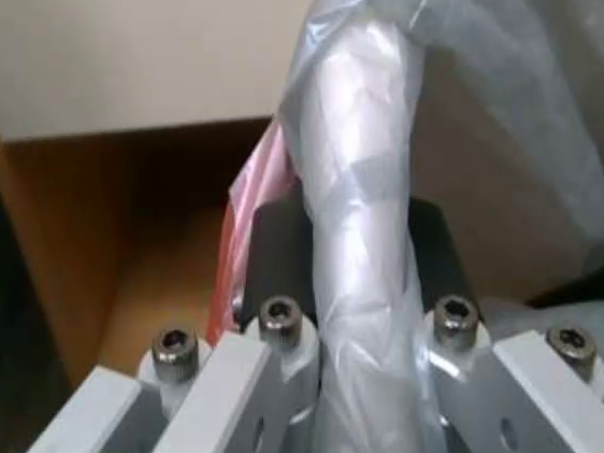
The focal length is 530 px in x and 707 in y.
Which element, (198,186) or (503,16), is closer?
(503,16)

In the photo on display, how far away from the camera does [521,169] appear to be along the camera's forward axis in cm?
17.5

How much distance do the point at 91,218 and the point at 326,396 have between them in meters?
0.449

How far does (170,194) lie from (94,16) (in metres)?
0.369

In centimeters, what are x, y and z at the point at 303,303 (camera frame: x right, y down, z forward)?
(0.0, 1.2, 10.8)

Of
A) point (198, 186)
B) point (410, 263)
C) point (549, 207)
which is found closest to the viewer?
point (410, 263)

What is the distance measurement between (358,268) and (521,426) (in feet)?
0.117

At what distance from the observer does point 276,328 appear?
0.099m

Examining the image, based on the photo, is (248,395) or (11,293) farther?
(11,293)

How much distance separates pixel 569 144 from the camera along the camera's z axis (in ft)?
0.563

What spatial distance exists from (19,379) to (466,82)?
0.566 m

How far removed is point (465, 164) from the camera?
0.569ft

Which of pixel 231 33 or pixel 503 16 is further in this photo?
pixel 231 33

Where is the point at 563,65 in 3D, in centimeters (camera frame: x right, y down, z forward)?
(7.9, -3.6, 15.7)

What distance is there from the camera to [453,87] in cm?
15.1

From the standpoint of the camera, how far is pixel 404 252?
109 mm

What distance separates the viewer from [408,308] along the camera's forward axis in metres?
0.103

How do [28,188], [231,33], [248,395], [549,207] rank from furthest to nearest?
[28,188] > [231,33] > [549,207] > [248,395]

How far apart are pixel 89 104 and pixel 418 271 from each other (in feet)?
0.913

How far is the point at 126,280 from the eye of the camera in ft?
1.903

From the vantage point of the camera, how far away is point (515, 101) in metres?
0.157

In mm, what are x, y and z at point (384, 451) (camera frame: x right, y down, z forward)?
(14, 29, 93)

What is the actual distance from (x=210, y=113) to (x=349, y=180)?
0.238 meters
